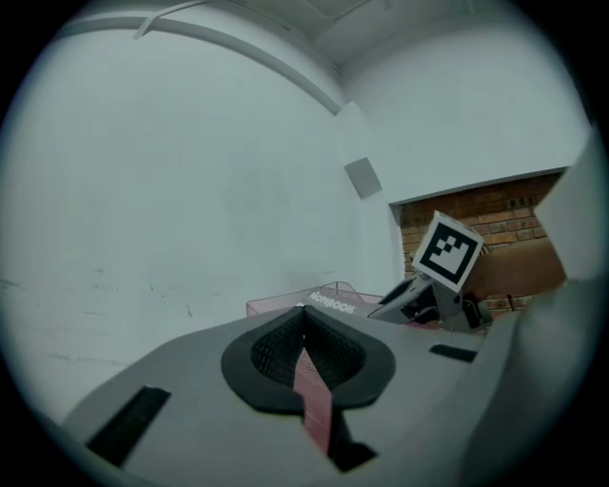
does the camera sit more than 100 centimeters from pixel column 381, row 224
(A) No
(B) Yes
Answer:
A
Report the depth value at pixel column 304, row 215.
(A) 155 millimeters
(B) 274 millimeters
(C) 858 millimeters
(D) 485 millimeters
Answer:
D
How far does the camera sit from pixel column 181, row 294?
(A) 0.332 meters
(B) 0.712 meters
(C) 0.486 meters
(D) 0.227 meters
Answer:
D
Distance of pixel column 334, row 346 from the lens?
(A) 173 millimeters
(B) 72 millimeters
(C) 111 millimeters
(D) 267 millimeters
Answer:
B
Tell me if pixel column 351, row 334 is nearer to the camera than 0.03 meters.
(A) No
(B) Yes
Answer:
A
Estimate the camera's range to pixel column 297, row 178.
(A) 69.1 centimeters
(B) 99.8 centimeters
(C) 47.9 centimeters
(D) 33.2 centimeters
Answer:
C
